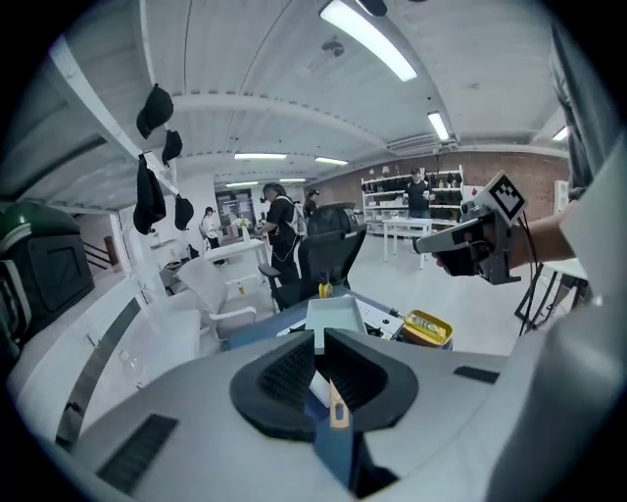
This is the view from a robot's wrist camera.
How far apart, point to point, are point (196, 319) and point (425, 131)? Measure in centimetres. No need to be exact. 479 cm
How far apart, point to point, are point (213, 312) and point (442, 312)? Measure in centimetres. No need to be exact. 206 cm
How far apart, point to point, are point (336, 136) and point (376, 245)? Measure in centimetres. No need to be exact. 291 cm
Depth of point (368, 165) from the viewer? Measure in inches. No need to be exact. 169 in
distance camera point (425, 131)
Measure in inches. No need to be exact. 91 in
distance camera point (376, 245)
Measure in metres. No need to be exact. 3.71 m
